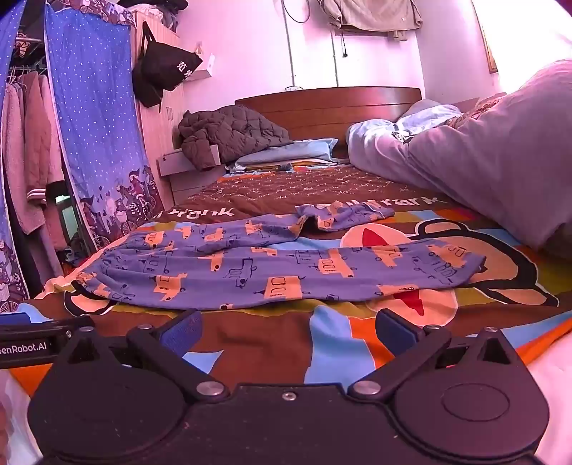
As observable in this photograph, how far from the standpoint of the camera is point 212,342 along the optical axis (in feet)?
0.74

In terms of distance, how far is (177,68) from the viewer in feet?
4.01

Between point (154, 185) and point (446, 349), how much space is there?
1535 mm

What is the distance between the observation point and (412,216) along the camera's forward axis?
0.56m

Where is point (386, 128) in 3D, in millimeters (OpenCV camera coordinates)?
(563, -681, 1375)

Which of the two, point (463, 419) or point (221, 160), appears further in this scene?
point (221, 160)

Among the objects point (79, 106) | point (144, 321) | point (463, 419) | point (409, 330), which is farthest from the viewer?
point (79, 106)

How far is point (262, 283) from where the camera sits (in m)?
0.33

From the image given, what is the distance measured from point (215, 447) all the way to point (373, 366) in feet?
0.52

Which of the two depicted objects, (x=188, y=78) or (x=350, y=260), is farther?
(x=188, y=78)

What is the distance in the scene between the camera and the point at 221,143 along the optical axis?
1.49 m

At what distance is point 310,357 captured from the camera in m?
0.19

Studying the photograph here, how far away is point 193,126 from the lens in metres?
1.60

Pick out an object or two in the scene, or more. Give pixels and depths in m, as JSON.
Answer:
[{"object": "pants", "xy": [272, 261], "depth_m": 0.406}]

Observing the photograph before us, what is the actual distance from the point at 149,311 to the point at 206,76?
2179 mm

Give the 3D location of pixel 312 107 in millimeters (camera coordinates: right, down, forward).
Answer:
(178, -1039, 1809)

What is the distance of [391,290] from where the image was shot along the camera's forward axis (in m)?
0.29

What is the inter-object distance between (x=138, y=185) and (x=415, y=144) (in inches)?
48.69
